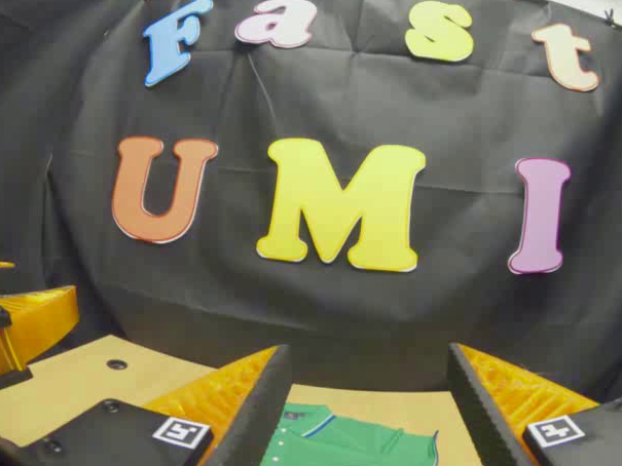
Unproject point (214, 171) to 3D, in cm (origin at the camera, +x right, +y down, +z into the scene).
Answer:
(-23.1, -15.7, 73.9)

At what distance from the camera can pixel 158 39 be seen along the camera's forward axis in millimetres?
737

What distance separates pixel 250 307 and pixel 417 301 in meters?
0.366

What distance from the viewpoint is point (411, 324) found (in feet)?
2.197

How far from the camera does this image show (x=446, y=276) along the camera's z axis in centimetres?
65.6

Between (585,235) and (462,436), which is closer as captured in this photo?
(462,436)

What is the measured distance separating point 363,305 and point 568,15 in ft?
4.123

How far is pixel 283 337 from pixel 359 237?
0.306 m

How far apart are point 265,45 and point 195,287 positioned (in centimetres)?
71.0

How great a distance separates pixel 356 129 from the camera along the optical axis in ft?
2.308

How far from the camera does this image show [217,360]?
73.4cm

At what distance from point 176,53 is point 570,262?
3.965ft

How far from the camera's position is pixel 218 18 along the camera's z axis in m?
0.732

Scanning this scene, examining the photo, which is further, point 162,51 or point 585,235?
point 162,51

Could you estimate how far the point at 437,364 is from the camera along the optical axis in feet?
2.217

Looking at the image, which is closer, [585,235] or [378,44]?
[585,235]

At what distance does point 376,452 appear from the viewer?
0.454m

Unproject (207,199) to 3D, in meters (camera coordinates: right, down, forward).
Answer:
(-0.244, -0.083, 0.737)

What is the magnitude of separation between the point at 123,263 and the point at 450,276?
78.4 cm

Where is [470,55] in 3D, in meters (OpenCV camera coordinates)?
(0.410, -0.539, 0.684)

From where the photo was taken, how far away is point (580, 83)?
1.995 feet
